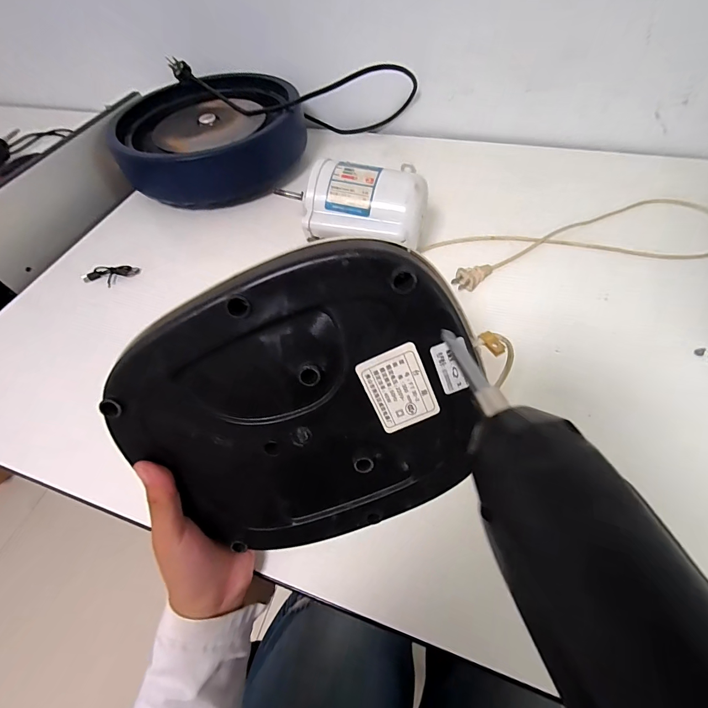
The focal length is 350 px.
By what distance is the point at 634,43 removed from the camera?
1.558 ft

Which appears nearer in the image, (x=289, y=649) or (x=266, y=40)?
(x=289, y=649)

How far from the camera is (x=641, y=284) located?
408 mm

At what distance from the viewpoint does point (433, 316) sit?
0.187 m

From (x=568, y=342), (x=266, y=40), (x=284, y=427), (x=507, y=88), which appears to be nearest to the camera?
(x=284, y=427)

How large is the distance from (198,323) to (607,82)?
2.201 feet

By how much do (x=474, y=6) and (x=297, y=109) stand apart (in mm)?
281

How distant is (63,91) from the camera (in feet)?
3.875

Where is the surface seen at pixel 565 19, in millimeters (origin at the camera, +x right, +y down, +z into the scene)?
(285, -451, 476)

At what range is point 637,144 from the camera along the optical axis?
0.549 meters

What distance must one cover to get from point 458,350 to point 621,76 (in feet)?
1.949

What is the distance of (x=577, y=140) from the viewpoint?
1.870 ft

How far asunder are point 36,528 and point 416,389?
1.322 meters

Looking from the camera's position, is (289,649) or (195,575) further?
(289,649)

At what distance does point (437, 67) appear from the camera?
1.808 feet

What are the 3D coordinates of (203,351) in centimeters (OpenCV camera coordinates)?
(-8.0, -0.1, 18.8)

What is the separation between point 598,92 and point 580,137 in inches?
2.36

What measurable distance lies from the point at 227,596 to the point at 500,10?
29.14 inches

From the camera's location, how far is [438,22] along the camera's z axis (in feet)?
1.690

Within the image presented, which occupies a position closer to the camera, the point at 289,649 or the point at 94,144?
the point at 289,649

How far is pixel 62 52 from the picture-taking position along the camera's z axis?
1131mm

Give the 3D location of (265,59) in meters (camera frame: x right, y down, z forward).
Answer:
(-0.356, -1.188, 1.426)

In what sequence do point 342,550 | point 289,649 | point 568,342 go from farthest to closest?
point 289,649
point 568,342
point 342,550
